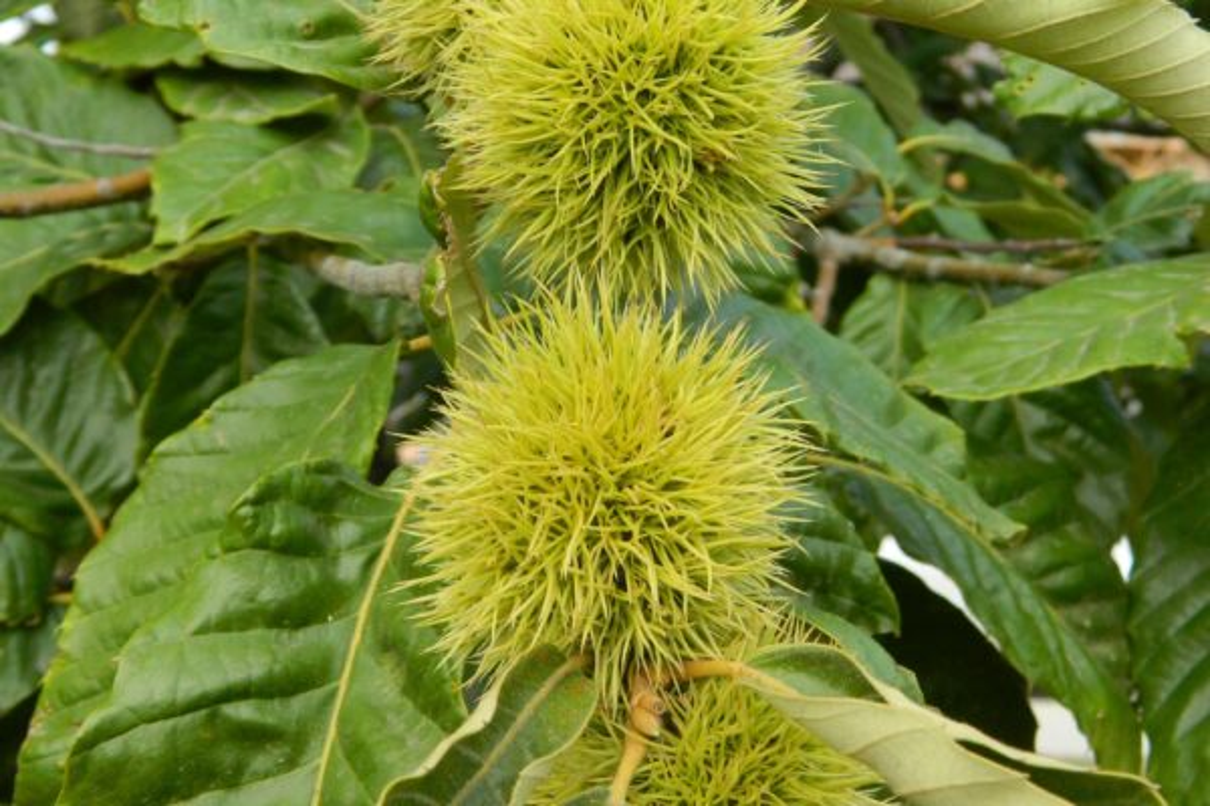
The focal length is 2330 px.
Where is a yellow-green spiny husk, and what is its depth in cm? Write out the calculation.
Position in the image: (603, 492)
Edge pixels: (442, 641), (753, 355)
Size in the image = √((753 − 442)² + (641 − 355)²) = 423 px
True size ≈ 6.8 cm
Distance = focal length × true size ÷ size in the image = 2330 × 6.8 ÷ 423 = 37.5 cm
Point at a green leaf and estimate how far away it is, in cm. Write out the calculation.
Position in the image: (307, 220)
Edge pixels: (97, 260), (416, 216)
Size in the image = √((416 − 97)² + (260 − 216)²) = 322 px
True size ≈ 6.6 cm
Distance = focal length × true size ÷ size in the image = 2330 × 6.6 ÷ 322 = 47.8 cm
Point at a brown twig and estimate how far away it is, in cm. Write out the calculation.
Position in the image: (930, 262)
Edge pixels: (813, 244), (1065, 279)
Size in the image = √((1065 − 813)² + (279 − 244)²) = 254 px
True size ≈ 6.3 cm
Distance = focal length × true size ÷ size in the image = 2330 × 6.3 ÷ 254 = 57.8 cm
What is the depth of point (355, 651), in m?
0.41
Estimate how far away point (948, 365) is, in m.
0.48
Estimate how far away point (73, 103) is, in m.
0.56
